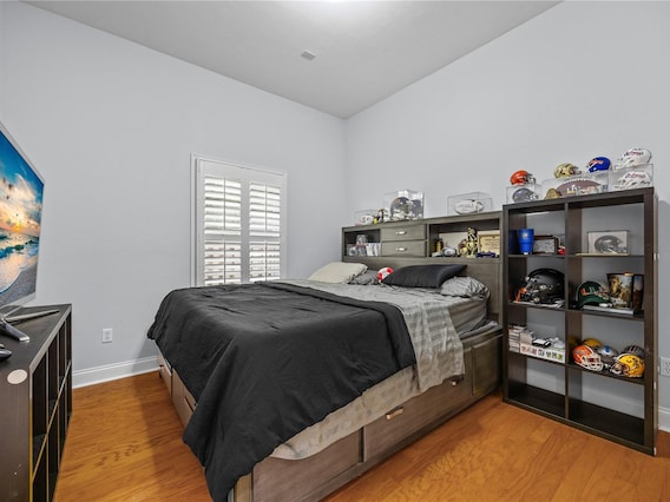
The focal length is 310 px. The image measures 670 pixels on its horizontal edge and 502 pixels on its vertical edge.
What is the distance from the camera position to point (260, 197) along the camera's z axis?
3.72 metres

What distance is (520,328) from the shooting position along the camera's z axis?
2.36 metres

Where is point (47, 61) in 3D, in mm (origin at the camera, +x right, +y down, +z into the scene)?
(-2356, -1553, 2588)

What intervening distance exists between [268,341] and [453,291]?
1710 millimetres

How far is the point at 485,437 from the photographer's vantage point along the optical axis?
1.89 metres

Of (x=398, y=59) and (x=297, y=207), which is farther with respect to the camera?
(x=297, y=207)

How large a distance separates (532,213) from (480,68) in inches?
60.3

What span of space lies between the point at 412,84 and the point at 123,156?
315 centimetres

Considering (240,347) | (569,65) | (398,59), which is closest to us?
(240,347)

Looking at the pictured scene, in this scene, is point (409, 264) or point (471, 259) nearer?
point (471, 259)

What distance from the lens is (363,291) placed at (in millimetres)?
2608

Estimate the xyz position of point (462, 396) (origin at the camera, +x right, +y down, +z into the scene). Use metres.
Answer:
(0.89, 1.02, 2.16)

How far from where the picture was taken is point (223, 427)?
1.17 meters

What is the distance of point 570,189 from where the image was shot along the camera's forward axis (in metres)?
2.17

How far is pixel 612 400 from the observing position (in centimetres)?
215

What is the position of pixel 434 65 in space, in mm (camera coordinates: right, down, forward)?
(1054, -1960, 3280)

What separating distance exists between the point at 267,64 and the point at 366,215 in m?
2.02

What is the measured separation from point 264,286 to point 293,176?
171 centimetres

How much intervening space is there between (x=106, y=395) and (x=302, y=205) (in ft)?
9.10

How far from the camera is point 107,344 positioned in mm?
2821

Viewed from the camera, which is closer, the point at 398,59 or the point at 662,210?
the point at 662,210

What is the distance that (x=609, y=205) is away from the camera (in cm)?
212

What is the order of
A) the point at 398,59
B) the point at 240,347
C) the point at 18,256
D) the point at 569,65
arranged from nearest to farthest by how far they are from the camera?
the point at 240,347 → the point at 18,256 → the point at 569,65 → the point at 398,59
